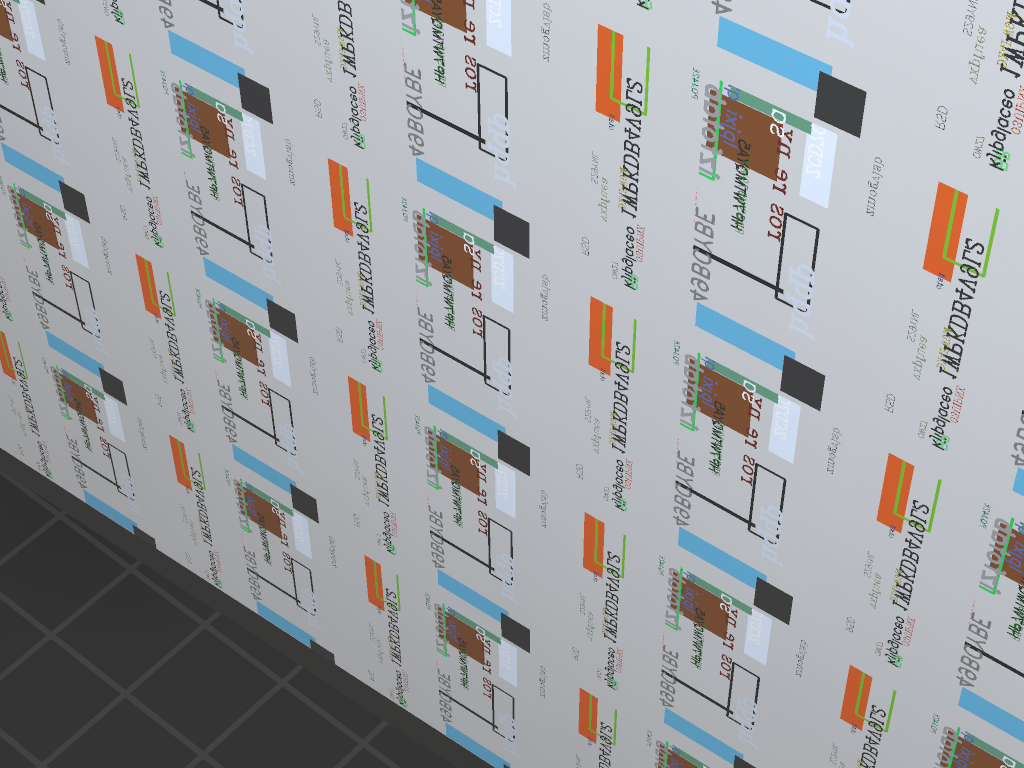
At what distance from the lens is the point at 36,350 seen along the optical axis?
0.478 metres

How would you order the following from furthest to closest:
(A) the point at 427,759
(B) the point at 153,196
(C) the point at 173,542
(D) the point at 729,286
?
(A) the point at 427,759, (C) the point at 173,542, (B) the point at 153,196, (D) the point at 729,286

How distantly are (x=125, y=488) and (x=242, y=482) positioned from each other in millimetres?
49

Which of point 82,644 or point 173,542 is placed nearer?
point 173,542

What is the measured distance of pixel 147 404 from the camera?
0.460 meters

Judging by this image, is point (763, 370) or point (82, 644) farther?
point (82, 644)

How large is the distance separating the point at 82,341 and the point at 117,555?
0.711ft

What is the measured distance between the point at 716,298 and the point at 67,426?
0.703 ft

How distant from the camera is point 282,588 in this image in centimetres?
47.4

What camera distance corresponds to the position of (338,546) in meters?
0.446

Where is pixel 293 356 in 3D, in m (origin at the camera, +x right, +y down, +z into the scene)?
(-0.040, -0.005, 0.410)

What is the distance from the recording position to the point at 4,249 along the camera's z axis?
45.7cm

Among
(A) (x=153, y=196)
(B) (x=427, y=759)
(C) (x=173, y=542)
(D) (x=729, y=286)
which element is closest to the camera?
(D) (x=729, y=286)

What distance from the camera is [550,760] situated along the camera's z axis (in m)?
0.446

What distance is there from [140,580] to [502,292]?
0.333 m

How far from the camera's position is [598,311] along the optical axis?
0.342 meters

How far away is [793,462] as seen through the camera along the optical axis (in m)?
0.335

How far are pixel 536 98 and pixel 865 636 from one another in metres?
0.102

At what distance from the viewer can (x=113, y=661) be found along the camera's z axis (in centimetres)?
64.1

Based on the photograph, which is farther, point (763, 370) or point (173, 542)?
point (173, 542)

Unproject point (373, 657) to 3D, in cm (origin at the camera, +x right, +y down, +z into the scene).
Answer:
(-2.9, 5.8, 46.7)

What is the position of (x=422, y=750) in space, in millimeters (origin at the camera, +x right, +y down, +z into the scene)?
(-25, 103, 620)

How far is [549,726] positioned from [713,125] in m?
0.172
